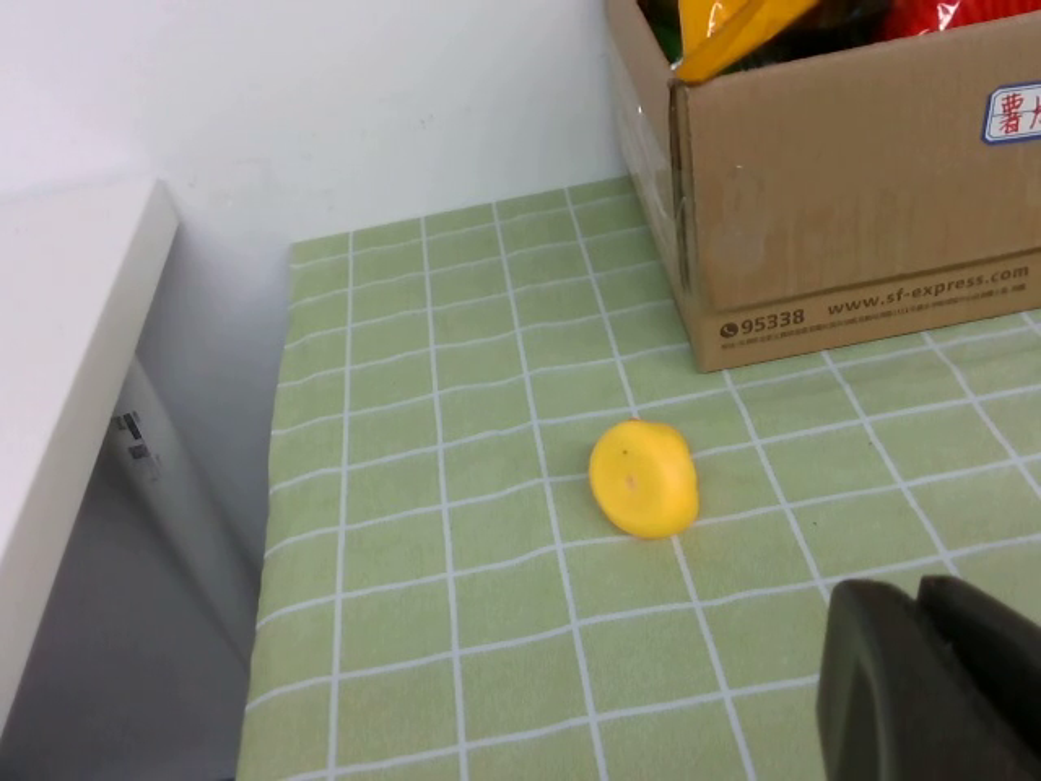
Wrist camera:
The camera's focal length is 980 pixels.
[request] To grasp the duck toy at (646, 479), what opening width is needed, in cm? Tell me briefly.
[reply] Roughly 4.8 centimeters.
